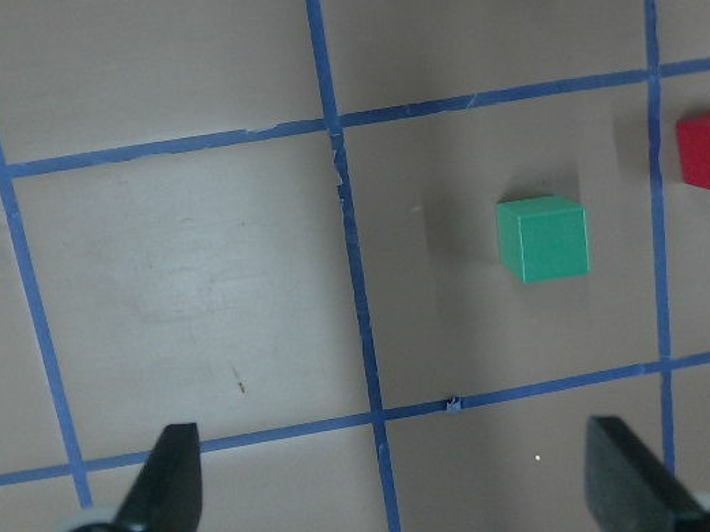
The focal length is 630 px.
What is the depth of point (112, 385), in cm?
49.3
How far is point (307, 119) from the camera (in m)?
0.465
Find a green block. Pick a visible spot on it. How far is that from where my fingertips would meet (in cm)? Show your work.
Where the fingertips would meet: pixel (387, 434), depth ≈ 16.0 cm
Green block: pixel (543, 231), depth ≈ 44.2 cm
Forward = object depth - fingertip depth = 44.2 - 16.0 = 28.2 cm
Right of the fingertips ≈ 13.0 cm
Down from the fingertips ≈ -4.1 cm
Total distance = sqrt(forward^2 + right^2 + down^2) = sqrt(28.2^2 + 13.0^2 + (-4.1)^2) = 31.3 cm
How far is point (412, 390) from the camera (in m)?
0.512
